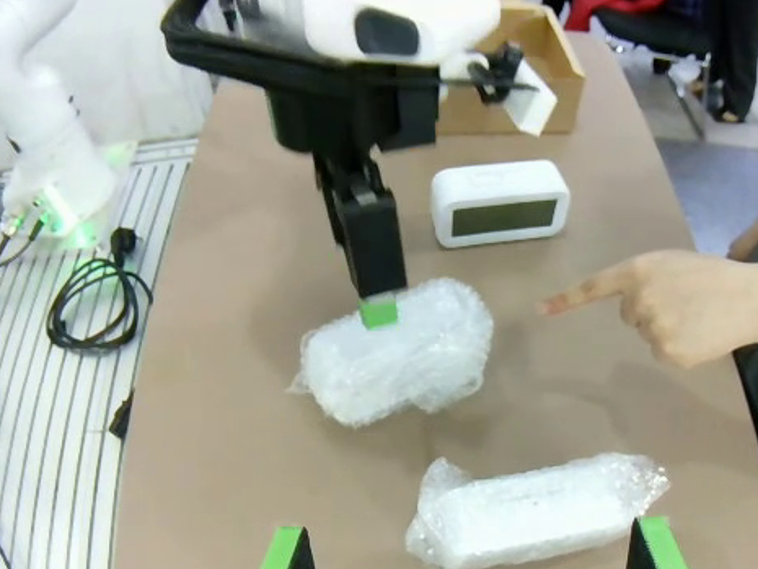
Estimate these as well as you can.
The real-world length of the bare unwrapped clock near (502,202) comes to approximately 0.141 m.
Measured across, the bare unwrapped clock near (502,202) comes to 0.082 m.
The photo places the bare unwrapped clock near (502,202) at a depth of 0.568 m.
